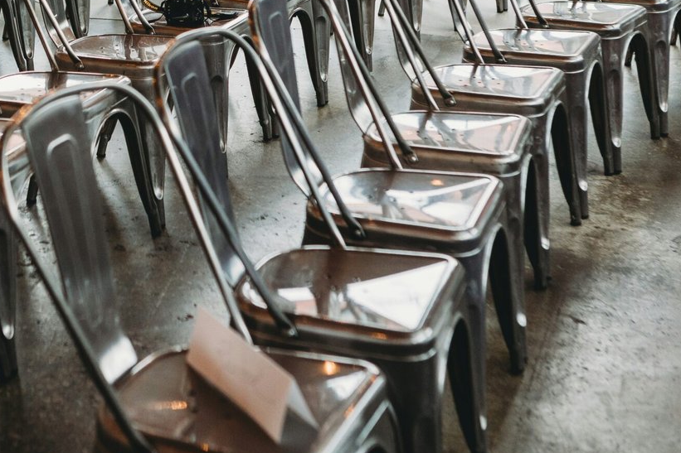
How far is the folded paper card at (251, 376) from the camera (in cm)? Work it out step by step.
Edges: (193, 326), (315, 433)
Physical size ≈ 22.7 cm
Apparent size = √((315 − 193)² + (433 − 326)²) = 162 px
Focal length ≈ 1210 px
Distance = focal length × physical size ÷ apparent size = 1210 × 22.7 ÷ 162 = 169.5 cm
